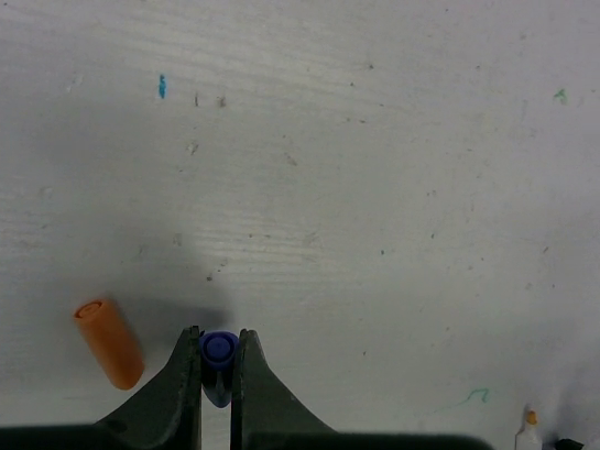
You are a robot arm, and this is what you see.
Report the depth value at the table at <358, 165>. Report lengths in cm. Its depth is about 15 centimeters.
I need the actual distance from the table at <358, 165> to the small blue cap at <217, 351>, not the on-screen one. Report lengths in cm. It comes to 8 centimeters.
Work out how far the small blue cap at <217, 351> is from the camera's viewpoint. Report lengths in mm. Looks like 125 millimeters.
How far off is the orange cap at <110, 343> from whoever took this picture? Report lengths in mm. Looks like 141 millimeters.
